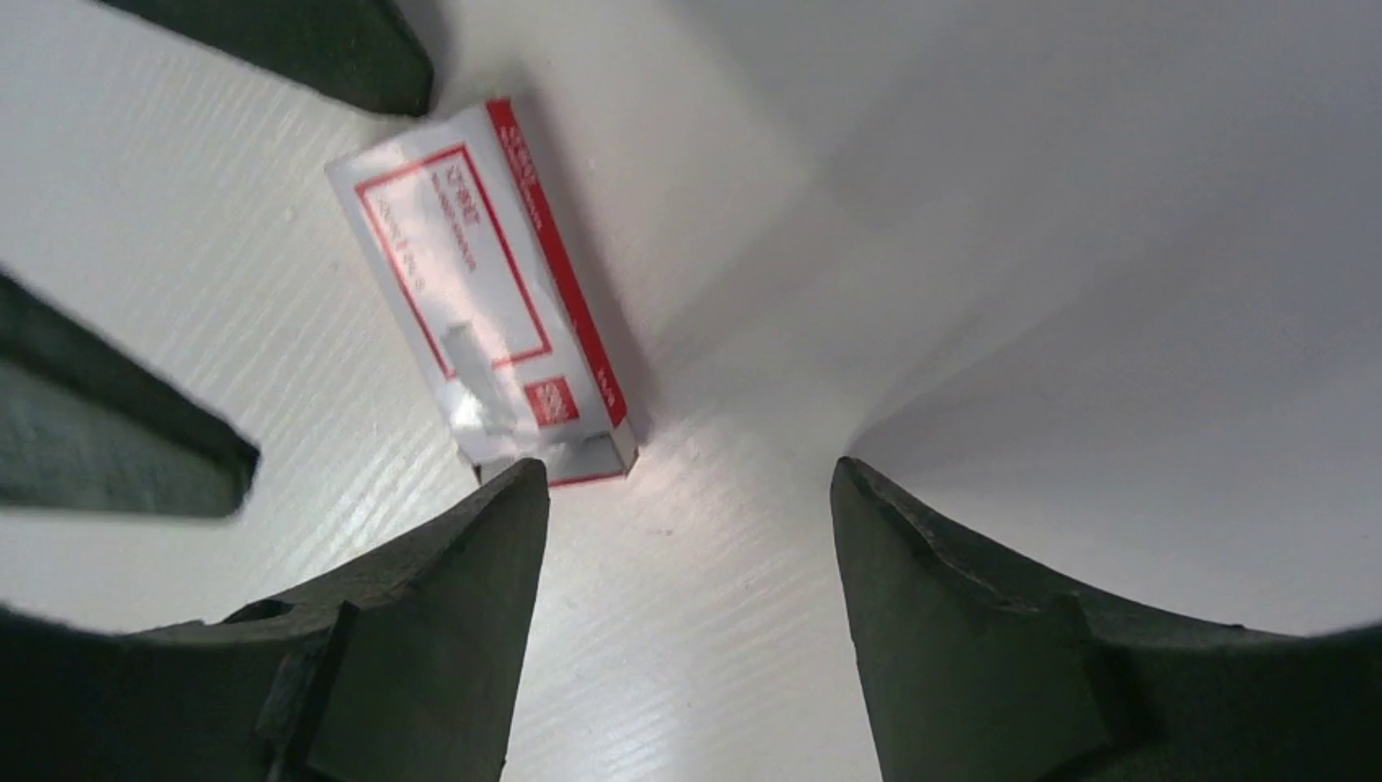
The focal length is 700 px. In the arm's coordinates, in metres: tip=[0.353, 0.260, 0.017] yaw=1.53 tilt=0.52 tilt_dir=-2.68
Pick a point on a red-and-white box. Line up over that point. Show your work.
Red-and-white box: at (439, 191)
Going straight down, the gripper lands at: (698, 453)
Error right in the picture ≈ -0.047 m
Error up in the picture ≈ 0.057 m
Picture right, in the arm's axes = (cos(yaw), sin(yaw)) = (cos(1.53), sin(1.53)) = (0.041, 0.999)
Picture up, in the arm's axes = (-sin(yaw), cos(yaw)) = (-0.999, 0.041)
Move = error right · picture right + error up · picture up = -0.047 · (0.041, 0.999) + 0.057 · (-0.999, 0.041) = (-0.059, -0.045) m
New position = tip + move = (0.353, 0.260) + (-0.059, -0.045) = (0.294, 0.215) m
Length of the move = √((-0.059)² + (-0.045)²) = 0.074 m
Lined up before the move (within 0.02 m)? 0.074 ≥ 0.02, so no
